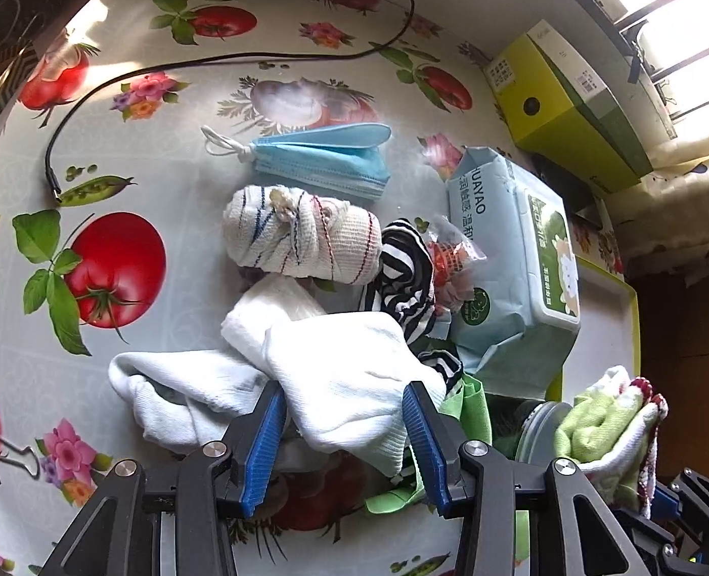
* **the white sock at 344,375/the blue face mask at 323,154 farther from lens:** the blue face mask
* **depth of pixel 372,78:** 240 millimetres
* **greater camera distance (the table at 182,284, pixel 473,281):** pixel 473,281
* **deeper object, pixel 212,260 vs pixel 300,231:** pixel 212,260
